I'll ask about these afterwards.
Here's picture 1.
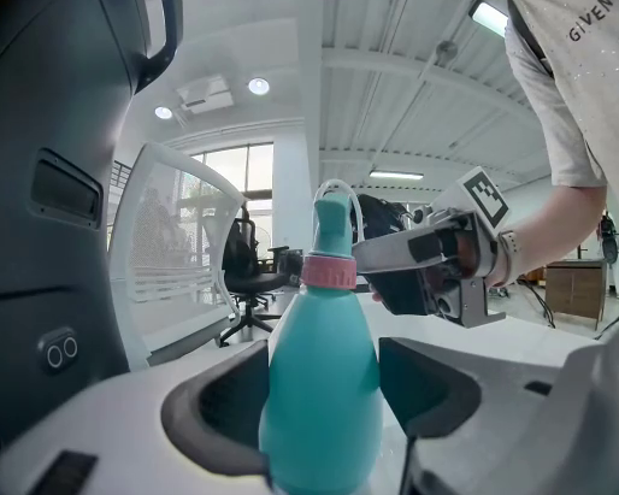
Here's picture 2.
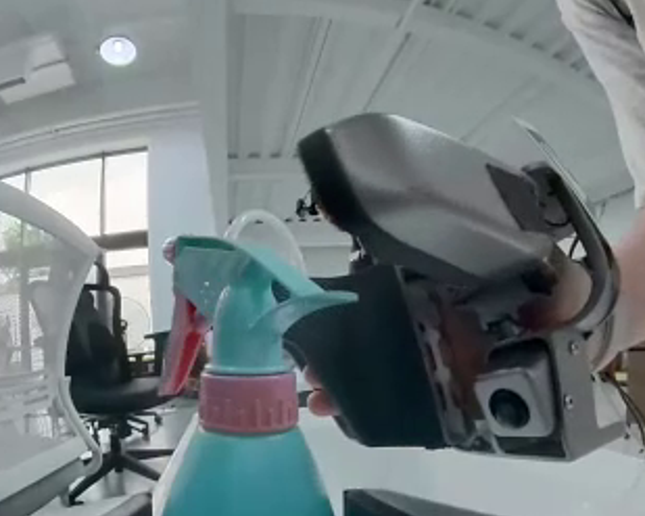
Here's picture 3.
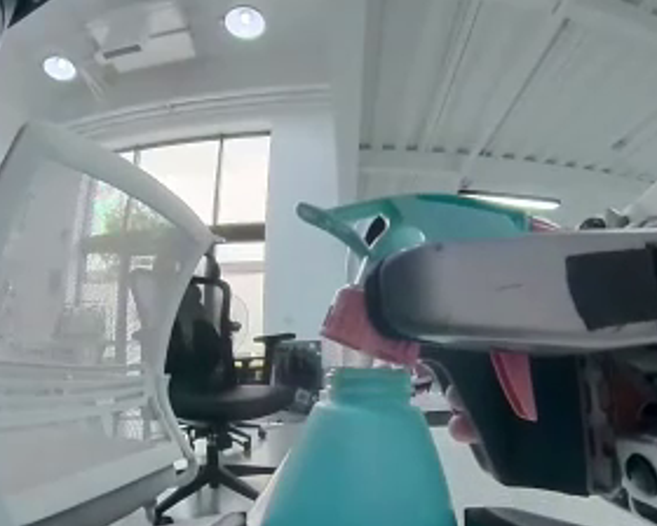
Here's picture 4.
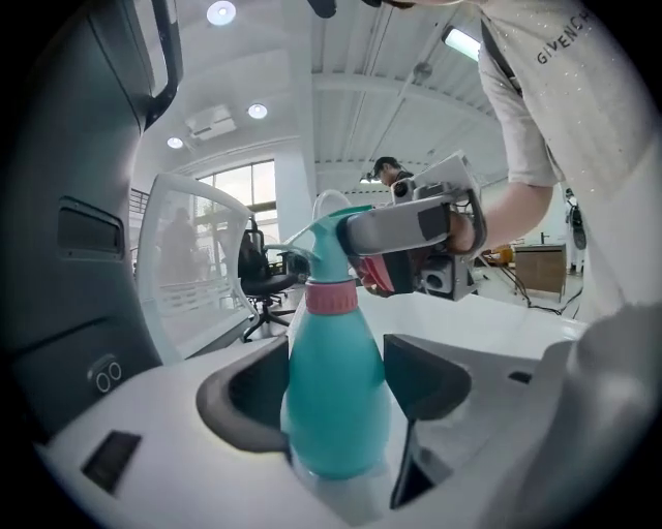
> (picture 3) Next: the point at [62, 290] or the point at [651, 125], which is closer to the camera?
The point at [62, 290]
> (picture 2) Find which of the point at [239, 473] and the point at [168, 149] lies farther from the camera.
The point at [168, 149]
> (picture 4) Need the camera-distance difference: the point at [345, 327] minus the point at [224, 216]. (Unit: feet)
-1.3 feet
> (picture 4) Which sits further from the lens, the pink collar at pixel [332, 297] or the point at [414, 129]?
The point at [414, 129]
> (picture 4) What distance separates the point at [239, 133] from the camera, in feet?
11.2 feet
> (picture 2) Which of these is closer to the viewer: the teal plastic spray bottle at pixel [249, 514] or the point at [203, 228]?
The teal plastic spray bottle at pixel [249, 514]
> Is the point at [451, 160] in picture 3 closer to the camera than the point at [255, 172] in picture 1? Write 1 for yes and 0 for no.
1
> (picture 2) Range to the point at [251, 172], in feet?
11.3 feet
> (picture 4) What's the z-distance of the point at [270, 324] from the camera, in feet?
4.7 feet
